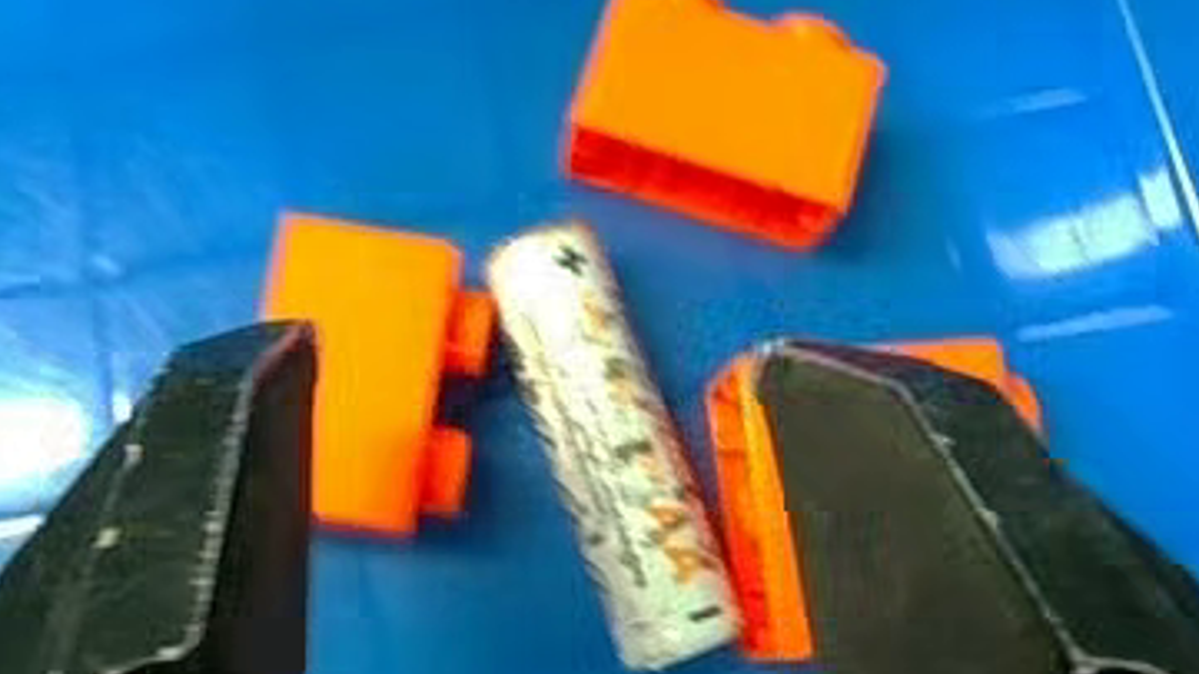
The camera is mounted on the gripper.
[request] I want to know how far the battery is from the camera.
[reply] Roughly 0.131 m.
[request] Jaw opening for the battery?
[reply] Roughly 0.013 m.
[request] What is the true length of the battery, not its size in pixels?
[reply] Roughly 0.046 m.
